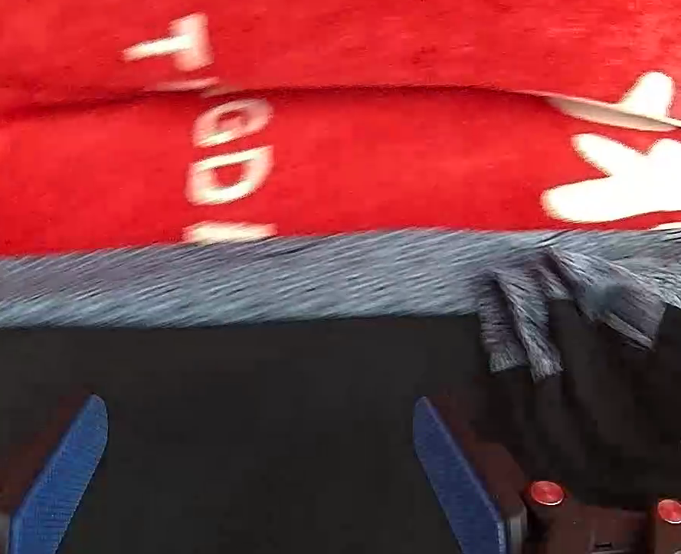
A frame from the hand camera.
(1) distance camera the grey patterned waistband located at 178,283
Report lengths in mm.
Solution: It's 166 millimeters away.
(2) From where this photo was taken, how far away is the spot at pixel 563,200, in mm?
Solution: Estimated at 201 millimeters.
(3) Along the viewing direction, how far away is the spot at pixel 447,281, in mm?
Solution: Around 179 millimeters.
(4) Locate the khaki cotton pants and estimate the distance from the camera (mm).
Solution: I can't spot any khaki cotton pants.
